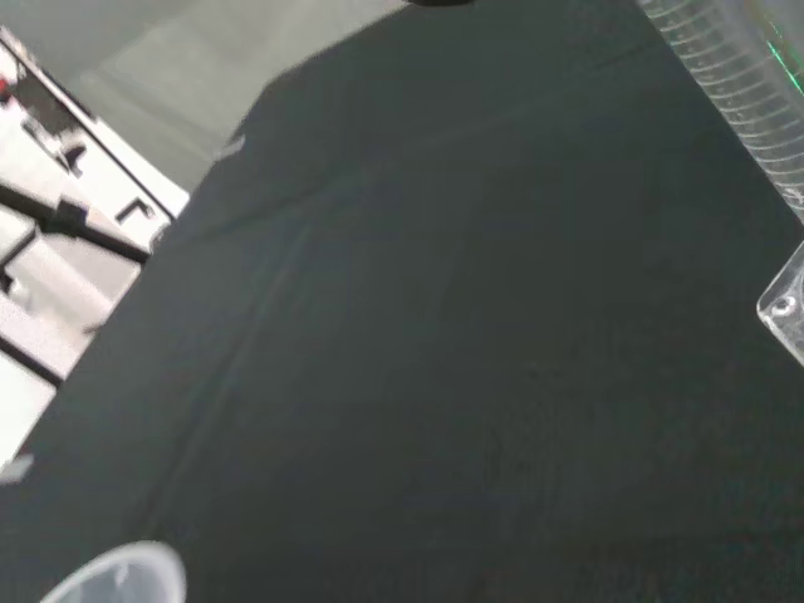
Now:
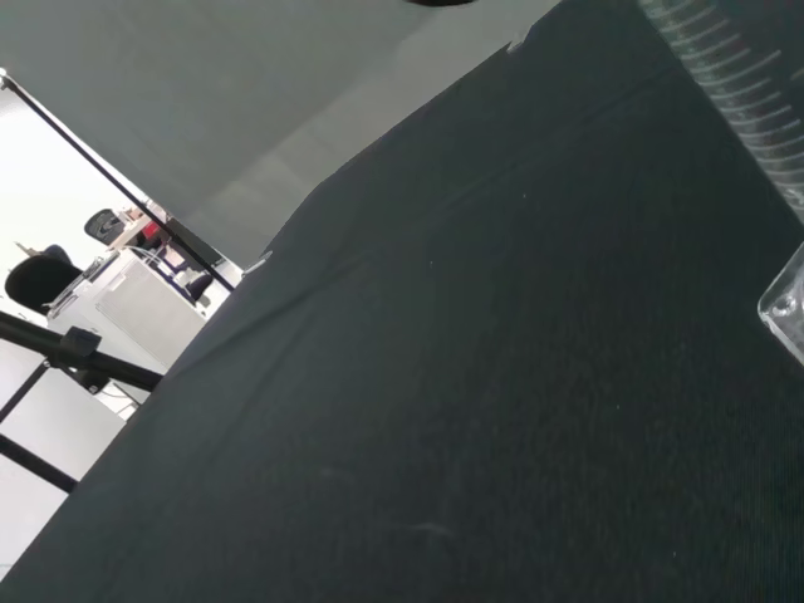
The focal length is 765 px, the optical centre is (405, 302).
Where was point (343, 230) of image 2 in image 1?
[338, 128]
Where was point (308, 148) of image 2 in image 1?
[215, 20]
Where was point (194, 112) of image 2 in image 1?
out of view
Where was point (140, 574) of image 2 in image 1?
[230, 406]
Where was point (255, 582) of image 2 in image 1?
[372, 404]
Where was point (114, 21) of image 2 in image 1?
out of view
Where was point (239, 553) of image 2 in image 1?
[343, 386]
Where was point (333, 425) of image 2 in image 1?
[403, 296]
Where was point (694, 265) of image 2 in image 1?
[712, 199]
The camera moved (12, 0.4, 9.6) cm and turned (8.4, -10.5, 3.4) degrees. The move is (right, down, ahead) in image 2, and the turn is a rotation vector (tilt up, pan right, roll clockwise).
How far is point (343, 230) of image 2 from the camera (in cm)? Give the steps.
Match in image 1: (338, 128)
Lens distortion: small
With the camera's turn undone = (338, 128) rotated by (-8.4, 10.5, -3.4) degrees = (472, 243)
Parallax in x = 472 - 343 = 129 px
Pixels from centre = 472 - 405 = 67 px
Depth = (focal length · move right - pixels from centre · move ahead) / parallax = (765 · 12 - 67 · 9.6) / 129 = (9180 - 643.2) / 129 = 8536.8 / 129 = 66.2 cm
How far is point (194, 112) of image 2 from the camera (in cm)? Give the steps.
Match in image 1: out of view, so can't triangulate
Estimated depth ≈ 214.6 cm
